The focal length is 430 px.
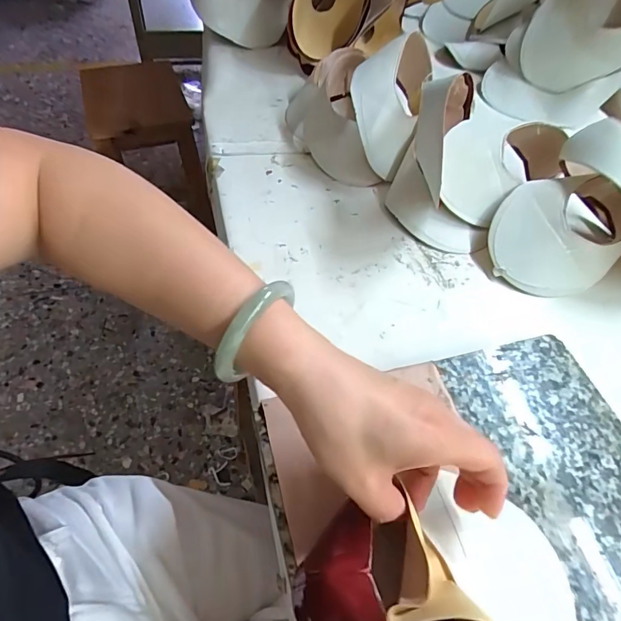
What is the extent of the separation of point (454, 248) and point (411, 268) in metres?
0.060

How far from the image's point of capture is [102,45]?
2.360 meters

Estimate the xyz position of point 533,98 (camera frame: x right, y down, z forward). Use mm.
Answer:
(344, -326, 667)

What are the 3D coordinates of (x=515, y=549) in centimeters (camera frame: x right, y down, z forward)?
(13.3, 15.5, 28.0)

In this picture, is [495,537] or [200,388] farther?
[200,388]

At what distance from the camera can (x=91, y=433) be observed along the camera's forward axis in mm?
1046

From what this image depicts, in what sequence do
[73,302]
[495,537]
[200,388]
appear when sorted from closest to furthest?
[495,537] → [200,388] → [73,302]

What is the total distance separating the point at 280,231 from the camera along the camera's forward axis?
477 millimetres

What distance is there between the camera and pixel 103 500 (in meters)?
0.403

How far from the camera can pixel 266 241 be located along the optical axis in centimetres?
46.6

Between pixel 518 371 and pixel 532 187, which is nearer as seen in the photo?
pixel 518 371

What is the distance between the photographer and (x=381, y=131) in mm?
516

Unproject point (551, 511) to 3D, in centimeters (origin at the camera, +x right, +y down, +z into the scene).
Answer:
(16.7, 14.0, 30.1)

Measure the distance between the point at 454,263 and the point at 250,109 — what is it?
378 millimetres

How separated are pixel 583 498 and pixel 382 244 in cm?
29.1

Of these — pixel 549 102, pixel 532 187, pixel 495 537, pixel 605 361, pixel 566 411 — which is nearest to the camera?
pixel 495 537

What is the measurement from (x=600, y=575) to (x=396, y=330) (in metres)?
0.229

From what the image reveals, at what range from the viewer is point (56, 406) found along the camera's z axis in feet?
3.578

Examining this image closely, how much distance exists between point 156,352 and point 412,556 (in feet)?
3.455

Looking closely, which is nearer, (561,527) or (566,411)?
(561,527)

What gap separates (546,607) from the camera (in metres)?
0.264

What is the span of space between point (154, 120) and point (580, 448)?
1102 mm

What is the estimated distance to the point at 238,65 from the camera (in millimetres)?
719
